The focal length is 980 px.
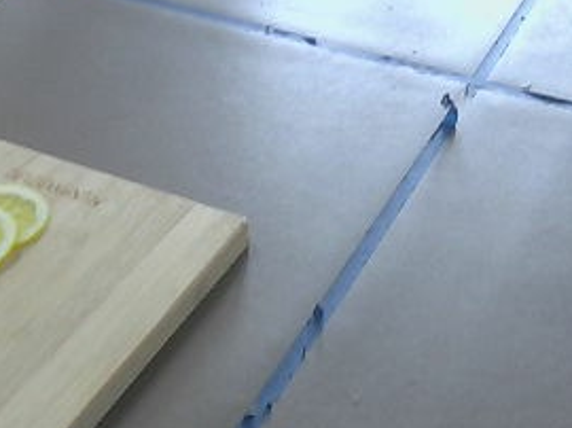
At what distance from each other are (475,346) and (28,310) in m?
0.226

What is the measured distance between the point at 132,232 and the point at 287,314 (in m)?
0.100

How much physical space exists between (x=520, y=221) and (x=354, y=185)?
0.104 m

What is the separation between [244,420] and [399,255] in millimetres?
145

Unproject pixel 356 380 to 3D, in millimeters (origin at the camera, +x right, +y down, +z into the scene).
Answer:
(35, 82, 480)

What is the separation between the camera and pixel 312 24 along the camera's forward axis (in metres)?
0.761

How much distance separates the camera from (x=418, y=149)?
25.10 inches

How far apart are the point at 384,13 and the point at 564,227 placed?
0.275 m

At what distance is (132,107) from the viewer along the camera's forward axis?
0.682 meters

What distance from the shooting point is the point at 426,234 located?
1.868 ft

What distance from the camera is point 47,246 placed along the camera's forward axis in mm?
541

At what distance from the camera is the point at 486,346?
0.496m

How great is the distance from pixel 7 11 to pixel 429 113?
1.141 ft

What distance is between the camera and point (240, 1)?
79.2 centimetres

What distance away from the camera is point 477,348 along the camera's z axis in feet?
1.627

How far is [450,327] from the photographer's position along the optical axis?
50.7 cm

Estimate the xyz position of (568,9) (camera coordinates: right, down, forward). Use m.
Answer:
(0.225, -0.162, 0.773)

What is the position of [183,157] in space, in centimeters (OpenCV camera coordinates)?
(-6.5, -3.5, 63.5)
